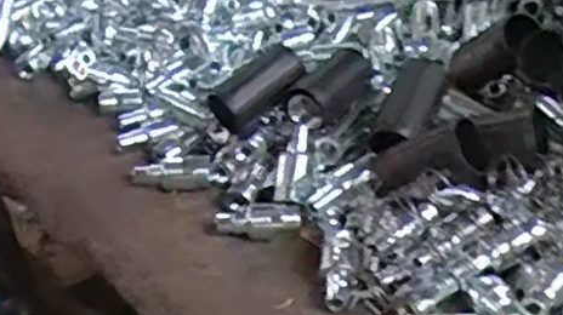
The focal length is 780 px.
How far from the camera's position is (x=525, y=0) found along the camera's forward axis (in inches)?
23.82

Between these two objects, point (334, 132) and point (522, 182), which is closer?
point (522, 182)

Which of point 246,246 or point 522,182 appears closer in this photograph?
point 522,182

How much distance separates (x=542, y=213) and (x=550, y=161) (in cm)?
3.1

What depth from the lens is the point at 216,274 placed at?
1.545 feet

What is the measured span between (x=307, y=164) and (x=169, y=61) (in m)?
0.181

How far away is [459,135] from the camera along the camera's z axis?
1.379ft

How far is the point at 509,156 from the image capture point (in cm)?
43.1

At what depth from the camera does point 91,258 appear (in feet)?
1.586

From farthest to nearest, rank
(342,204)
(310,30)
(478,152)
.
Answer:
(310,30) > (342,204) > (478,152)

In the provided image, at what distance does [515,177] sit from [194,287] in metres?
0.194

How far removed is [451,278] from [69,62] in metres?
0.364

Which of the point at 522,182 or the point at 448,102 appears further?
the point at 448,102

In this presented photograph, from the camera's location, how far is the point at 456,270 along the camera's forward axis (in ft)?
1.372

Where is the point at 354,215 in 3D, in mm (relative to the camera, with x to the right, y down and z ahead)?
(45, 35, 476)

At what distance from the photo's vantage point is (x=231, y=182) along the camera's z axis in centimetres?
51.4

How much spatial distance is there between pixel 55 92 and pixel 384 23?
272 millimetres

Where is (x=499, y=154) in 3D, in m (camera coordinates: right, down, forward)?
(0.119, -0.002, 0.430)

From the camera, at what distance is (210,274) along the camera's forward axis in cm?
47.1

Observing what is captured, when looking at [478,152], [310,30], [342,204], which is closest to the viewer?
[478,152]

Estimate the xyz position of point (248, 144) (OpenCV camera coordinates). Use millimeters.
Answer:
(-22, -8, 511)

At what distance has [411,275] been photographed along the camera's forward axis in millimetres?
420

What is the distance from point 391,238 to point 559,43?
0.158 meters
